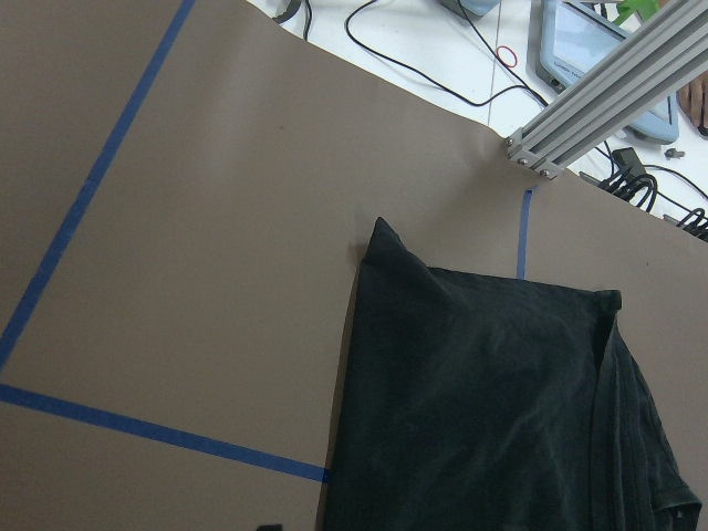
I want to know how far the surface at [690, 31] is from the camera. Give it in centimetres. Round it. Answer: around 41 centimetres
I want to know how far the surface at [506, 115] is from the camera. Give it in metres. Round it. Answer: around 0.78 metres
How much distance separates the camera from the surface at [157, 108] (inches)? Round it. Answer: around 17 inches
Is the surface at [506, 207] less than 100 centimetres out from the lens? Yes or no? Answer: yes
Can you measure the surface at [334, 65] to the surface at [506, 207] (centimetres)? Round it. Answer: around 24 centimetres
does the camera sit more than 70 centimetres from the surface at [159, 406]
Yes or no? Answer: no
